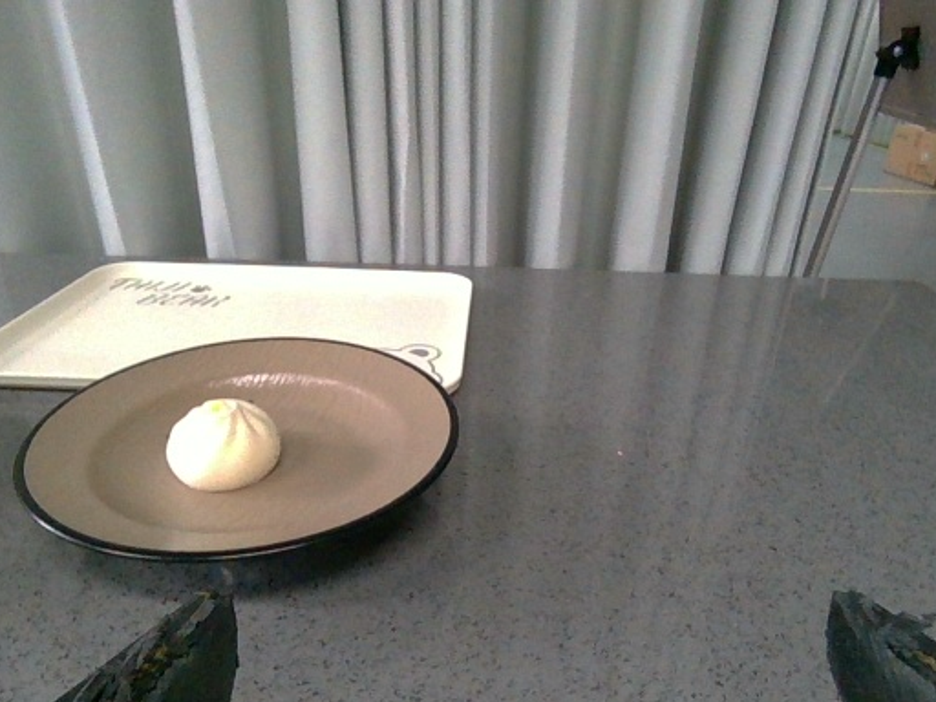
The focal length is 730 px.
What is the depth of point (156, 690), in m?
0.08
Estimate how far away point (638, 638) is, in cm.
32.5
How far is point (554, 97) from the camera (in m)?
0.72
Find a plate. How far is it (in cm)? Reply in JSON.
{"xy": [366, 421], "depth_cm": 43.4}
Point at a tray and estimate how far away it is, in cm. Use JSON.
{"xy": [125, 315], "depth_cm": 65.8}
